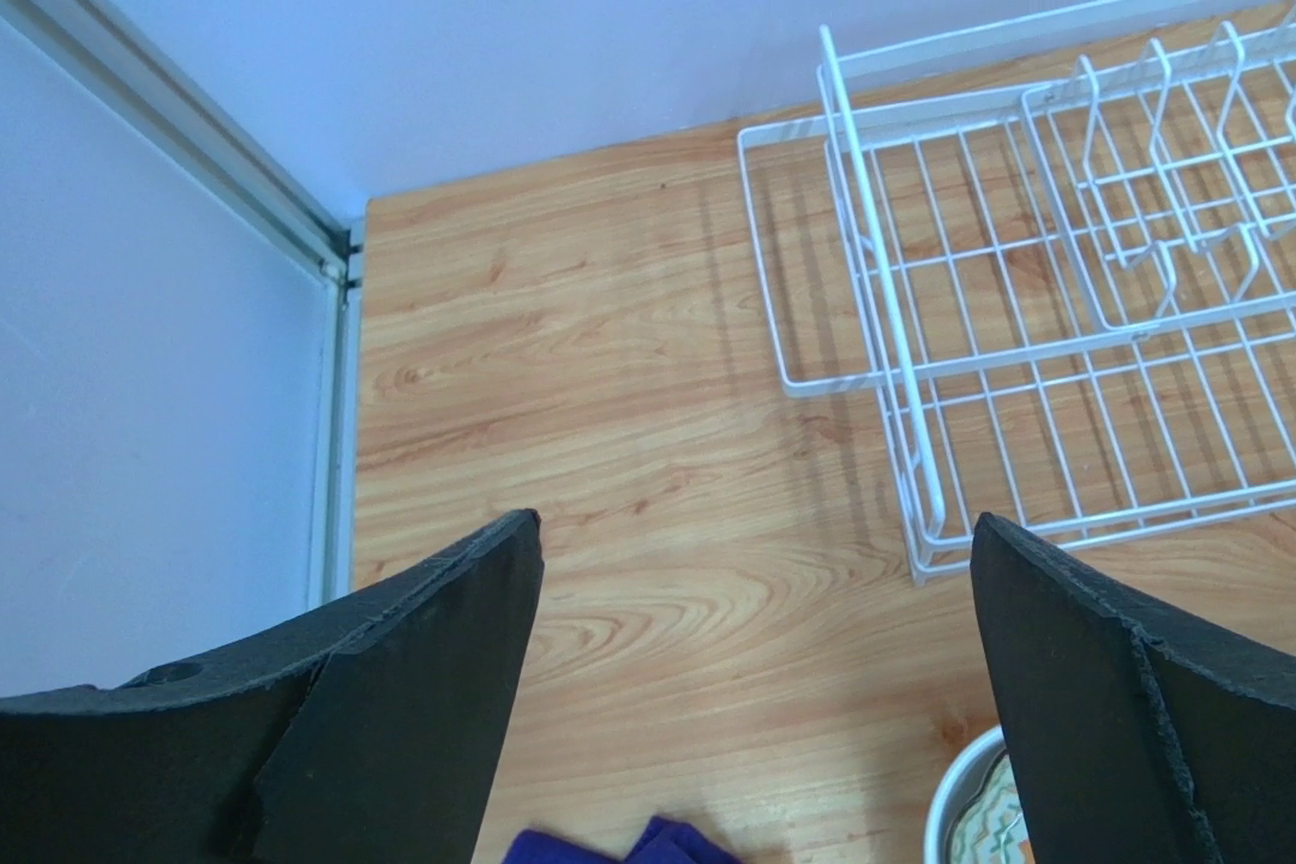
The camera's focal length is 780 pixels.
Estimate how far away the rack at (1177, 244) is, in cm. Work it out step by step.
Real size: about 25.9 cm
Edges: (1126, 64), (1158, 532)
Size in the image = sqrt((1158 - 1126)^2 + (532 - 64)^2) = 469 px
Depth = focal length * real size / size in the image = 780 * 25.9 / 469 = 43.1 cm
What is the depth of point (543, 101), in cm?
50.3
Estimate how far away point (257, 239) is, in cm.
53.2
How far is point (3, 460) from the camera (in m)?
0.34
